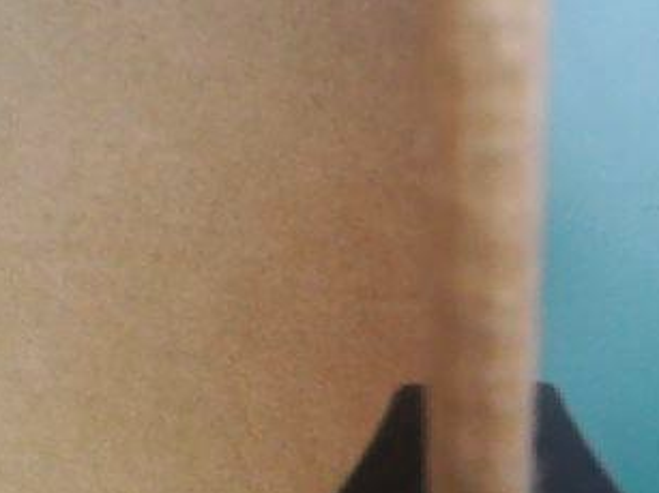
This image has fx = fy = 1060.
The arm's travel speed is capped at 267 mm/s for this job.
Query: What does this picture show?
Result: A close, blurry view of a brown cardboard panel with its edge between two black gripper tips, and a blue-green area to the right.
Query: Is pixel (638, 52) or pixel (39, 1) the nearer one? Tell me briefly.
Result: Pixel (39, 1), I think.
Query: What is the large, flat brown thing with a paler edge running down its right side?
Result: It looks like cardboard, probably the side of a box.
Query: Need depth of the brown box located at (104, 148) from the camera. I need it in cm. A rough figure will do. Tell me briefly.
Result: Roughly 15 centimetres.
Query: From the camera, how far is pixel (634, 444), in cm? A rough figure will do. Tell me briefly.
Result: Maybe 24 centimetres.
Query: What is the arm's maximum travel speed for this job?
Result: The arm's maximum travel speed is 267 mm/s.
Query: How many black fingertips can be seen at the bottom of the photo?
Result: Two fingertips
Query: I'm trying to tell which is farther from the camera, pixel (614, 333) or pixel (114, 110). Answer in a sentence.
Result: Pixel (614, 333) lies farther out.
